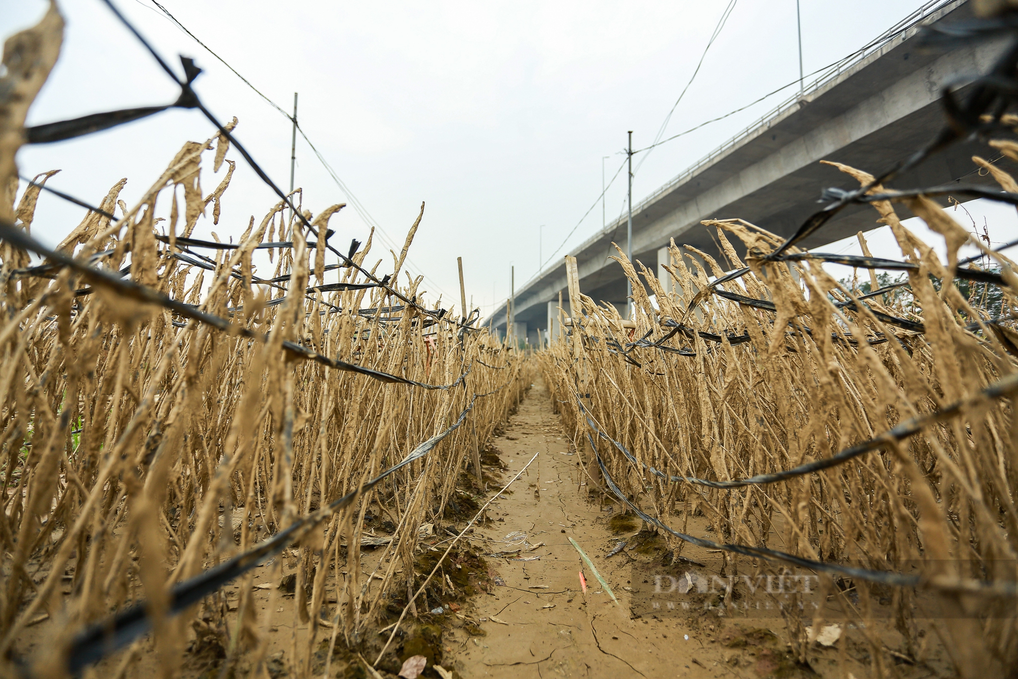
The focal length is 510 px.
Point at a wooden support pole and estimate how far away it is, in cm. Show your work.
Position in the image: (462, 292)
Opposite edges: (459, 257), (464, 322)
Span in the image = √((464 - 459)² + (322 - 257)²) = 65 px
Actual span ≈ 56.8 cm
Distance from the camera = focal length · actual span / span in the image = 510 · 56.8 / 65 = 445.7 cm
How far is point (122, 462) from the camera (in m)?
1.681
